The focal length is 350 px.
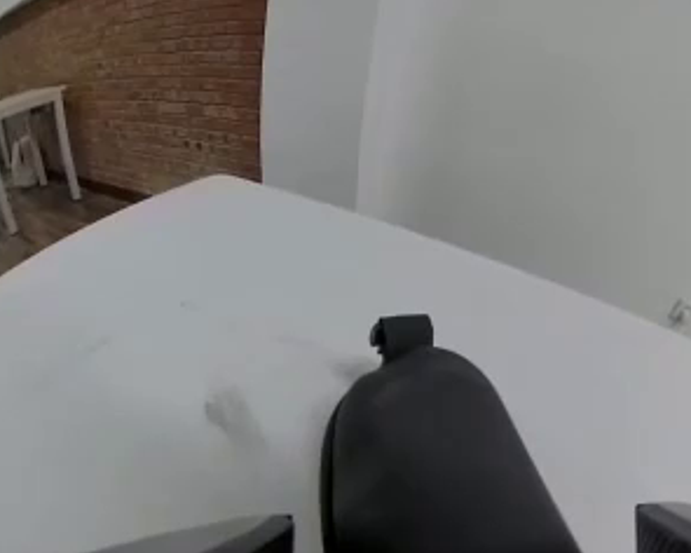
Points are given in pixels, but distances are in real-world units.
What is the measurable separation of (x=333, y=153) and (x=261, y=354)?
881 mm

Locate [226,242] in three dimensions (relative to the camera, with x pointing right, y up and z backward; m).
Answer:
(-0.100, 0.030, -0.309)

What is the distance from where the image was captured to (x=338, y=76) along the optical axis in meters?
0.889

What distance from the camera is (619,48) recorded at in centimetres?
67.2

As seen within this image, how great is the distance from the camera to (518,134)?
0.906m

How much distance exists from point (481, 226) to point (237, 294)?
992 millimetres

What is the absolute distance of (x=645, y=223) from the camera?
2.690ft

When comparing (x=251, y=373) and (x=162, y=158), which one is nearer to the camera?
(x=251, y=373)

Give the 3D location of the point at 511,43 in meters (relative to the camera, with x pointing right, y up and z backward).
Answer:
(0.388, 0.632, -0.805)

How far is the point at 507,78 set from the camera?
85.2 cm

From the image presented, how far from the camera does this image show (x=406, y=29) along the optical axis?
2.885 feet

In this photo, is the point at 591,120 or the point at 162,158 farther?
the point at 162,158

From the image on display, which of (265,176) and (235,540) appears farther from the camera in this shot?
(265,176)

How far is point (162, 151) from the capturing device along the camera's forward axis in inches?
61.12

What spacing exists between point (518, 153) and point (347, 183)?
0.492 m

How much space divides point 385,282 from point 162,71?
155.6 cm

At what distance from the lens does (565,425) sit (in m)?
0.150
